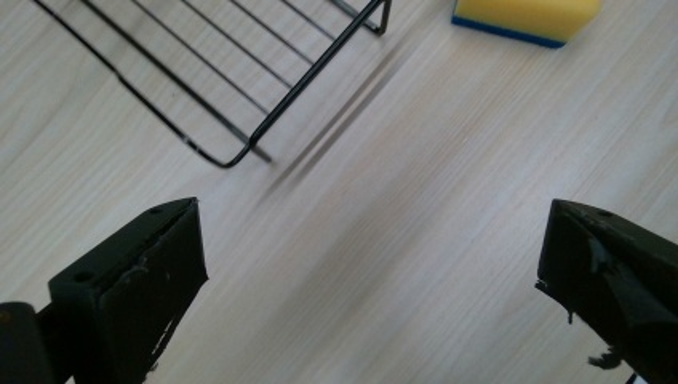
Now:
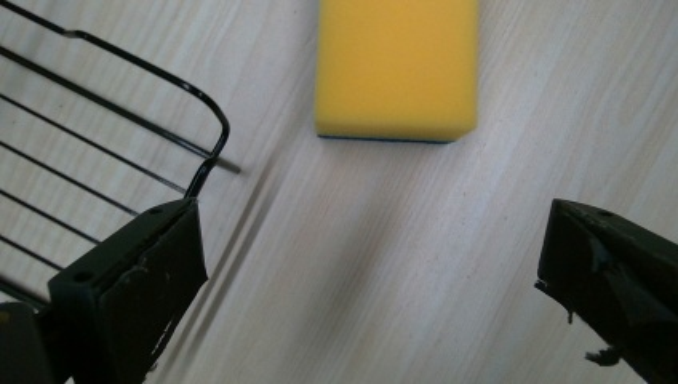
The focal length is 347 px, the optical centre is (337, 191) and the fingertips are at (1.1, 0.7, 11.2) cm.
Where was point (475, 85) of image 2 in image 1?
out of view
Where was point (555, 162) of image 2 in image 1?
[644, 89]
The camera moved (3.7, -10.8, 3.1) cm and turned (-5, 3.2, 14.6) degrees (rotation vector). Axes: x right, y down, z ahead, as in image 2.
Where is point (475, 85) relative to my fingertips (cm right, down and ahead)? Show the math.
Same point in image 1: out of view, so can't triangulate
Estimated depth ≈ 14.7 cm
Right of the camera = (x − centre x) × depth ÷ focal length = (475 − 337) × 14.7 ÷ 347 = 5.8 cm
Down from the camera = (y − centre y) × depth ÷ focal length = (85 − 191) × 14.7 ÷ 347 = -4.5 cm
Offset = (right, down, depth) − fingertips = (5.8, -4.5, 14.7) − (1.1, 0.7, 11.2) = (4.7, -5.2, 3.5) cm
Between the fingers? no
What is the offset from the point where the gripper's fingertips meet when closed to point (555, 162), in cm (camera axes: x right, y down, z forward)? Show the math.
Same point in image 1: (644, 89)
Lens distortion: small
With the camera's turn undone = (644, 89) rotated by (5, -3.2, -14.6) degrees = (584, -11)
Parallax in y = -11 − 162 = -173 px
Pixels from centre = -11 − 191 = -202 px
Depth = (focal length × move down − pixels from centre × move ahead) ÷ parallax = (347 × (-10.8) − (-202) × 3.1) ÷ (-173) = (-3747.6 − (-626.2)) ÷ (-173) = -3121.4 ÷ (-173) = 18.0 cm
Right of the camera = (x − centre x) × depth ÷ focal length = (555 − 337) × 18.0 ÷ 347 = 11.3 cm
Down from the camera = (y − centre y) × depth ÷ focal length = (162 − 191) × 18.0 ÷ 347 = -1.5 cm
Offset = (right, down, depth) − fingertips = (11.3, -1.5, 18.0) − (1.1, 0.7, 11.2) = (10.2, -2.2, 6.8) cm
Between the fingers? no
